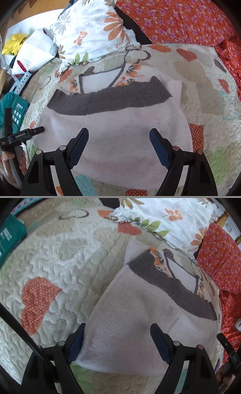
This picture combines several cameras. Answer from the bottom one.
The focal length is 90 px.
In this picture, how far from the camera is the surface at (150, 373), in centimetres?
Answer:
9.2 centimetres.
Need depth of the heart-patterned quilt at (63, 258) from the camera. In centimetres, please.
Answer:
I'd say 13.7 centimetres.
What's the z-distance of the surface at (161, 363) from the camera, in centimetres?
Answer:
I'd say 10.1 centimetres.
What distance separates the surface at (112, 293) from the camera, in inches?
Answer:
Close to 4.7 inches.
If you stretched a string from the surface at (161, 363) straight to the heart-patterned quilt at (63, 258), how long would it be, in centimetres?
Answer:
It's about 23.8 centimetres.
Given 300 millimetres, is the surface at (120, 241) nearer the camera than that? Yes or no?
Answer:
Yes
